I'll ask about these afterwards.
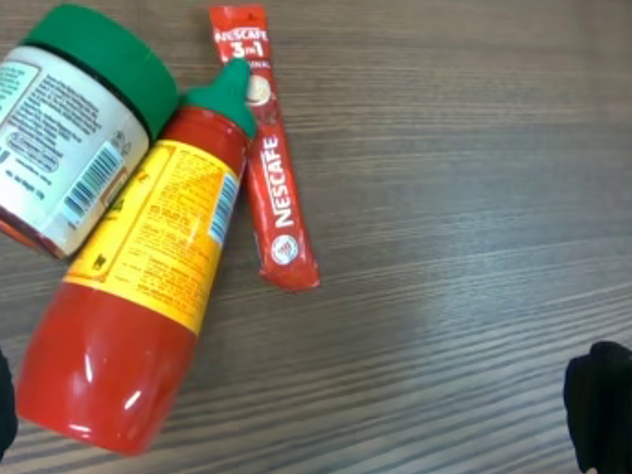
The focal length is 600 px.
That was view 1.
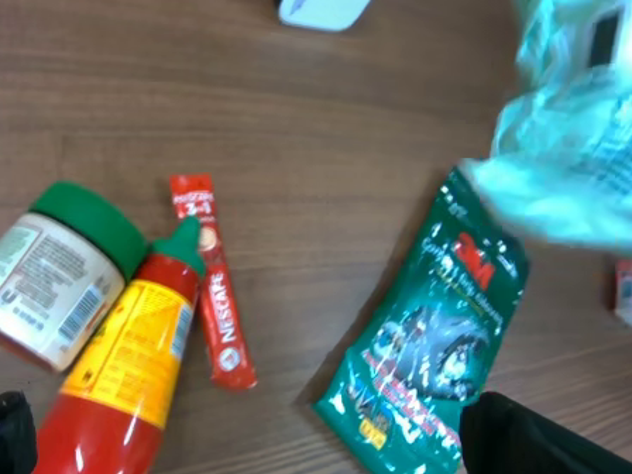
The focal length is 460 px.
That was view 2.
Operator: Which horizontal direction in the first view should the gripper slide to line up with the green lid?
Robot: left
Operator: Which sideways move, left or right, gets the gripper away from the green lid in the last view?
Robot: right
